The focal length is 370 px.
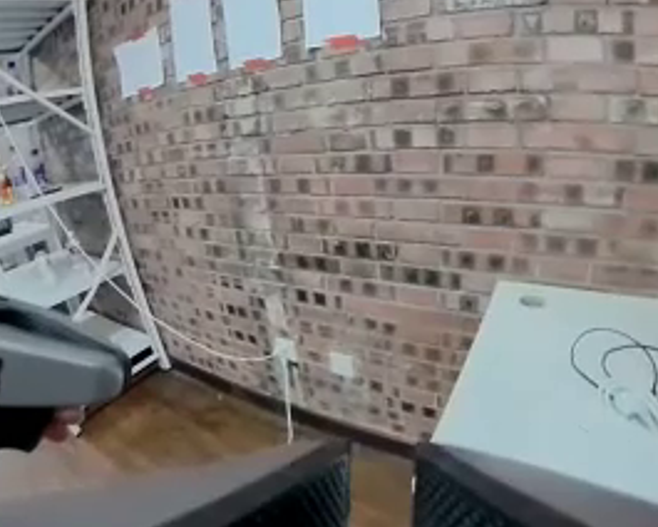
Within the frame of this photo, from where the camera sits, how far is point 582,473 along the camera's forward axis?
0.353 m

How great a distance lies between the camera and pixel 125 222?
1701 mm

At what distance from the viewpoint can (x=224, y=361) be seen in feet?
5.393

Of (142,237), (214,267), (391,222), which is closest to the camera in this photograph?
(391,222)

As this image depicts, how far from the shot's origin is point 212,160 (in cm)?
123.2

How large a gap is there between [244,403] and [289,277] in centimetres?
76.4

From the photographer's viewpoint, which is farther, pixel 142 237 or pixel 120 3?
pixel 142 237

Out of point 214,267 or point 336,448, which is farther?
point 214,267

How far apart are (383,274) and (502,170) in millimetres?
431

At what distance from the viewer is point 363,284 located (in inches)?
42.60

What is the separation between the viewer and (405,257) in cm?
97.4

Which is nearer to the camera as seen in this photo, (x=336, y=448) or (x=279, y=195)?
(x=336, y=448)

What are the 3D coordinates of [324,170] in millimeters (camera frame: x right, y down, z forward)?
(-17, -254, 1013)

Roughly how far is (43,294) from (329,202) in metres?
1.353

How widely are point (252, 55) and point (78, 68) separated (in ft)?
3.798

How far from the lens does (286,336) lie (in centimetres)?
135.1

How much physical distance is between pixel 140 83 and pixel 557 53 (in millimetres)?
1397

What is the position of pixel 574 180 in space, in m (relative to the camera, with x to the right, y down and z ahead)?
(0.516, -0.179, 0.679)

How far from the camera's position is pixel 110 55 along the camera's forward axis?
136.3cm

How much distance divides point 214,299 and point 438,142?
1.078m

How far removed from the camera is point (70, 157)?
72.13 inches

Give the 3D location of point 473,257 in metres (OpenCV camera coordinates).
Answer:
(0.351, -0.015, 0.871)

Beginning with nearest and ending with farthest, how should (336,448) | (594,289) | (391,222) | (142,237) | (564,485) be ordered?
(564,485), (336,448), (594,289), (391,222), (142,237)
